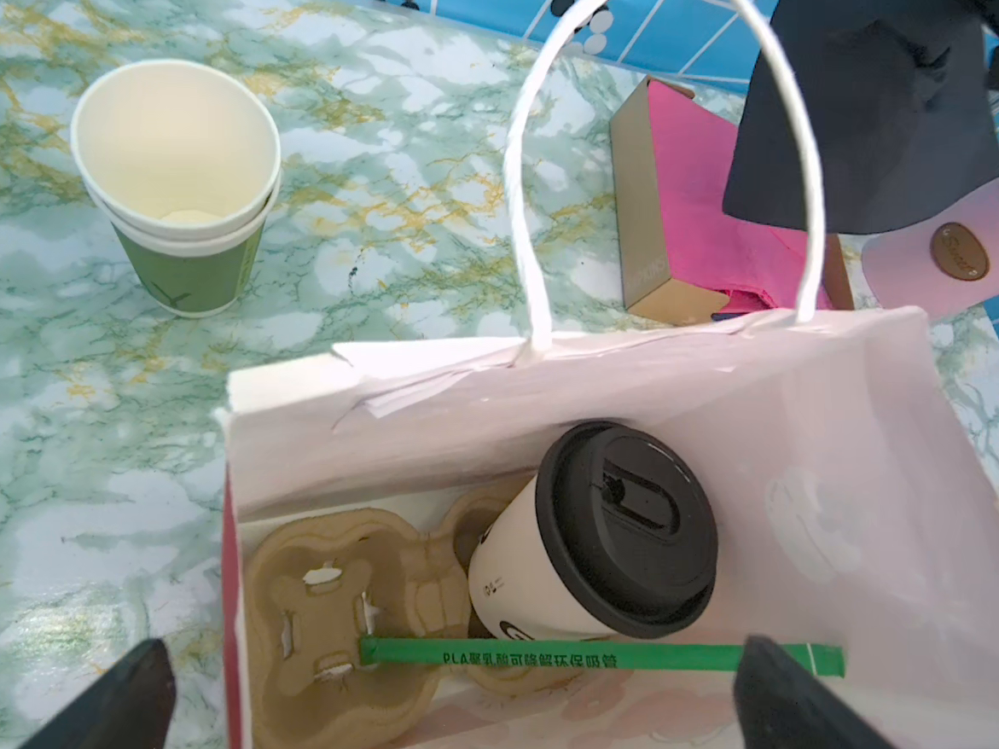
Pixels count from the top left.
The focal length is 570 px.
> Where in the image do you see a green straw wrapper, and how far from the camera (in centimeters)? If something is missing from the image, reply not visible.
x=596, y=659, 24.2 cm
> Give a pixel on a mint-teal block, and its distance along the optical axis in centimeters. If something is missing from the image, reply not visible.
not visible
